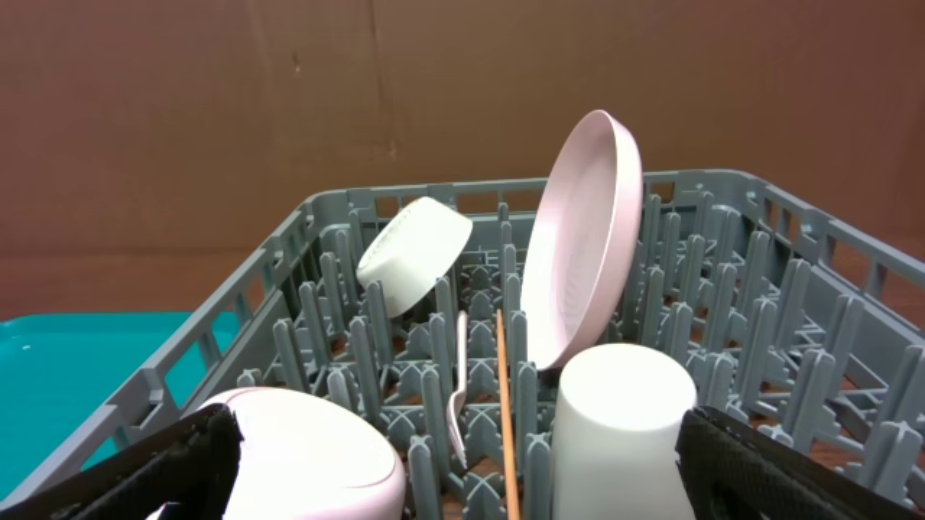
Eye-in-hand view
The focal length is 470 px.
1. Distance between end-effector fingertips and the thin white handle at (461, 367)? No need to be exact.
About 26 cm.
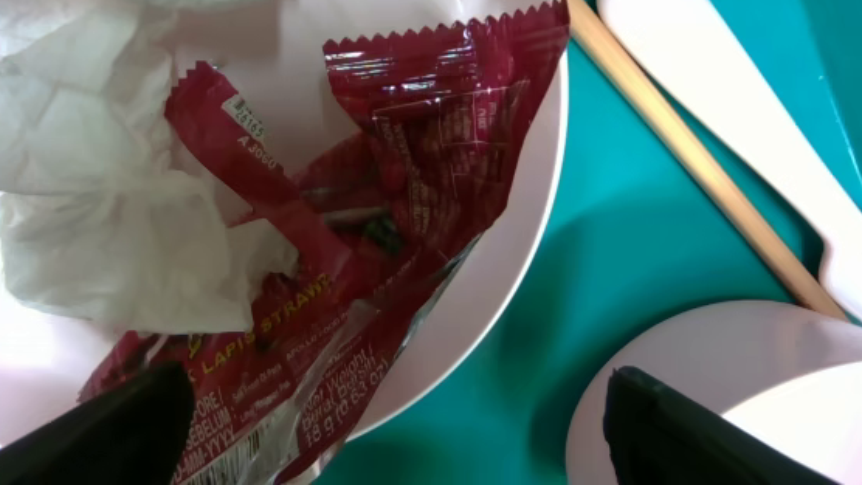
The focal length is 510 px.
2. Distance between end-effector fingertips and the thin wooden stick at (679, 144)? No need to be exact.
About 10 cm.
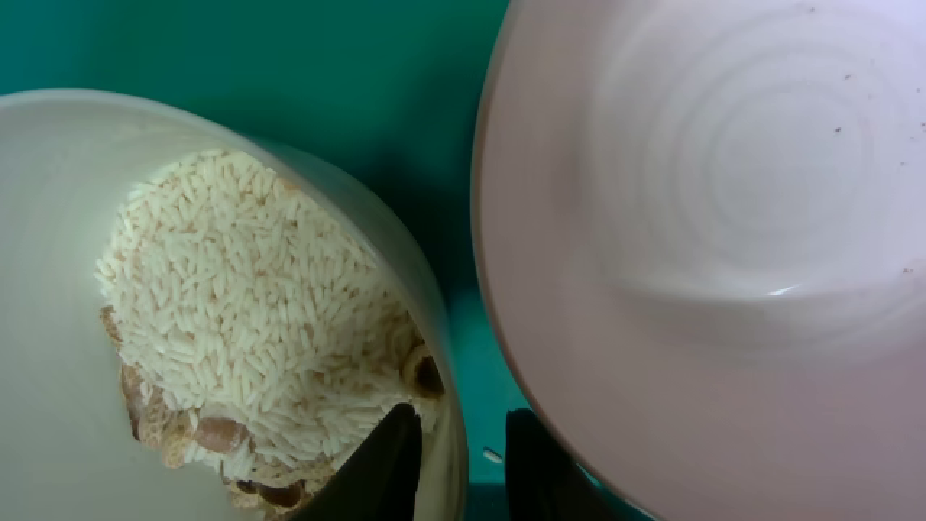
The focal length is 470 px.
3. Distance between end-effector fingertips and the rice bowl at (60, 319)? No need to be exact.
About 10 cm.
